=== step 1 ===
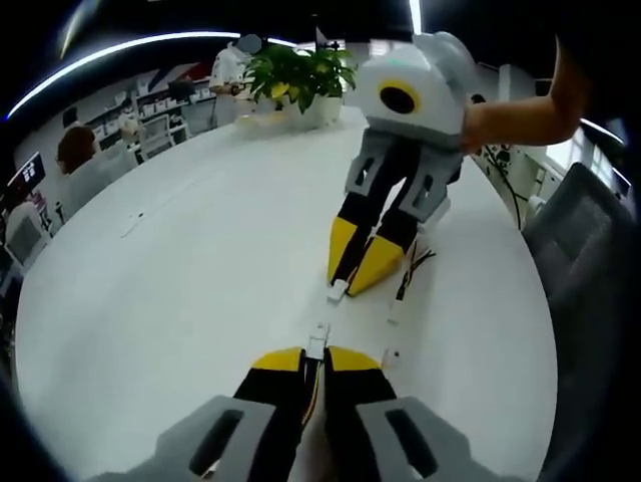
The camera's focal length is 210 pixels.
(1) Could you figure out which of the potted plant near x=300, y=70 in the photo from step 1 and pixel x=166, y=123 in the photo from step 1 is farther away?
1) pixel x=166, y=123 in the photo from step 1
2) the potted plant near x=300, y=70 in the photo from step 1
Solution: 1)
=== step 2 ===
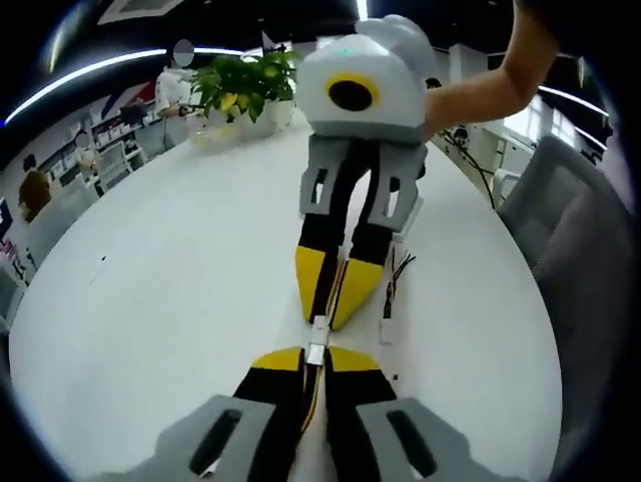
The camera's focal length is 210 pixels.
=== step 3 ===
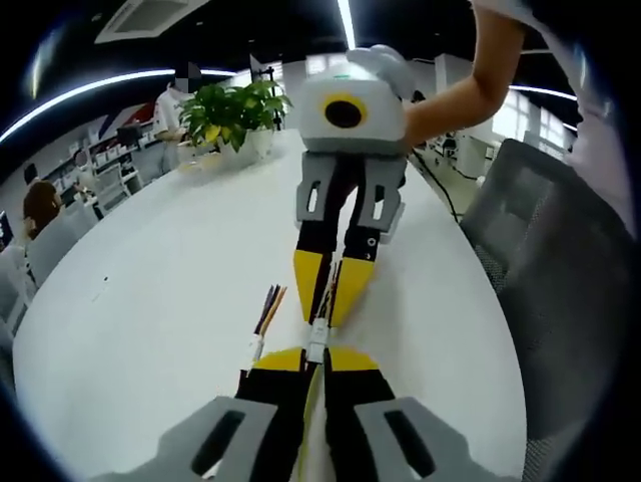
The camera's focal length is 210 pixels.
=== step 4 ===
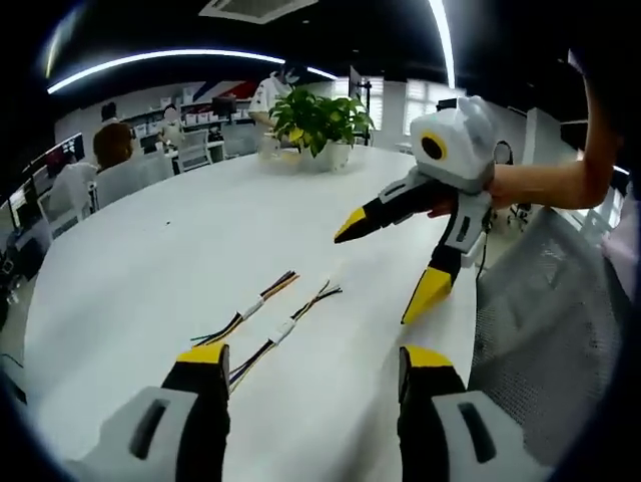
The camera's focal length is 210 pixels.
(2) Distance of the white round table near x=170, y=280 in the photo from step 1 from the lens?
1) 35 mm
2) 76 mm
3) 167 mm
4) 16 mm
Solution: 3)
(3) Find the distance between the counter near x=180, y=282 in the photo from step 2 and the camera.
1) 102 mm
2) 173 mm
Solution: 2)
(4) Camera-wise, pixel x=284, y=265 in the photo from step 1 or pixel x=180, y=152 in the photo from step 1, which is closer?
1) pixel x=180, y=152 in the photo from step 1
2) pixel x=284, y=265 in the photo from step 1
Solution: 2)
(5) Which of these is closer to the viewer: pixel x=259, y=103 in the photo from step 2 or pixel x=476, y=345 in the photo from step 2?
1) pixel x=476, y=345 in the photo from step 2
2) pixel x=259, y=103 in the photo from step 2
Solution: 1)
